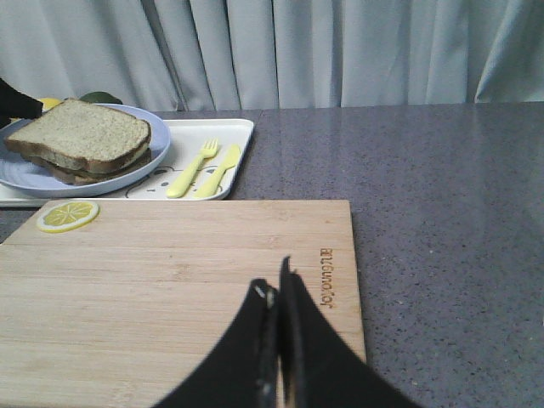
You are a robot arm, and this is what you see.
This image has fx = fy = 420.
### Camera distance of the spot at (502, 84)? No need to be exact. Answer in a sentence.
The spot at (502, 84) sits 28 in from the camera.

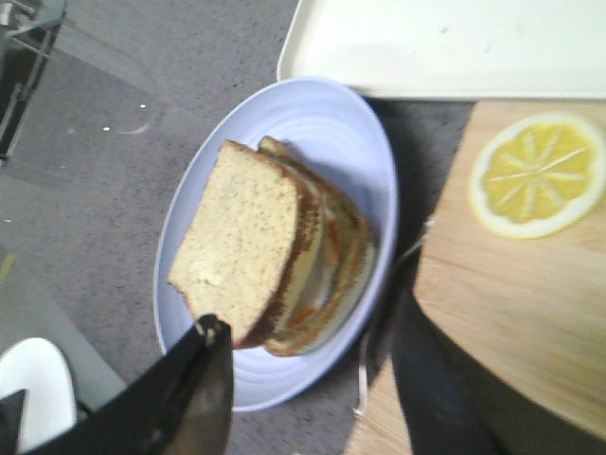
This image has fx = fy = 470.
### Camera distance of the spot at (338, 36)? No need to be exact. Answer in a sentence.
The spot at (338, 36) sits 14 in from the camera.

